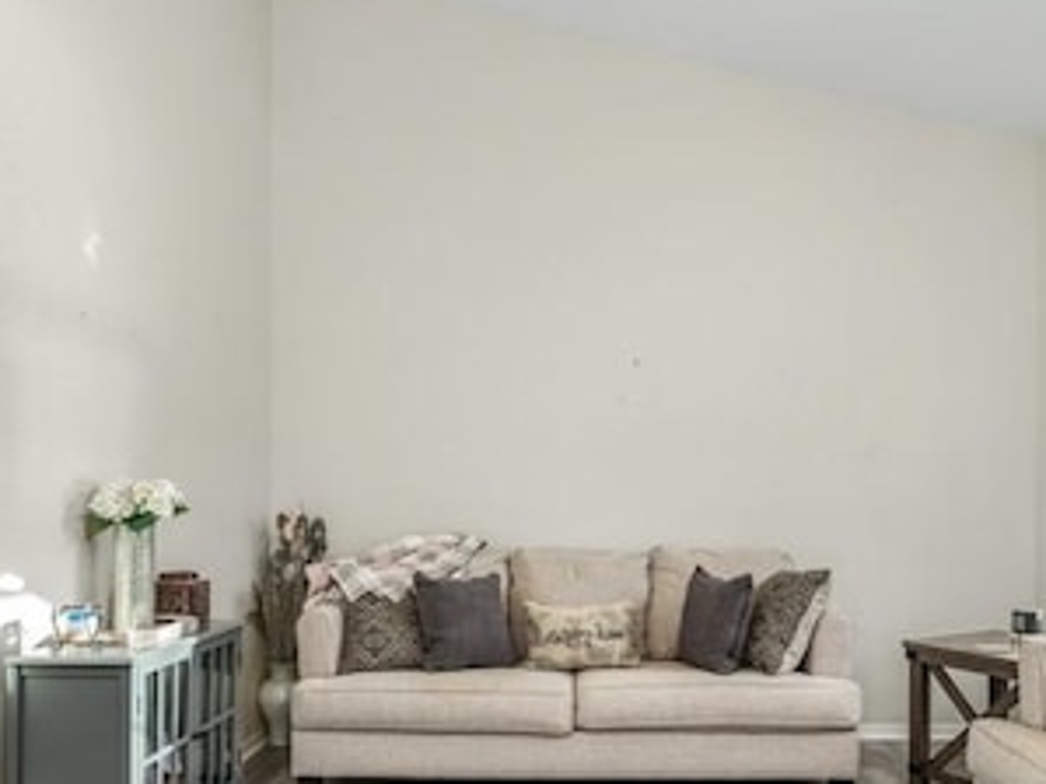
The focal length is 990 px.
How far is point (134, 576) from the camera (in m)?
2.97
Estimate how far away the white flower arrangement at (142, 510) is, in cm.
295.7
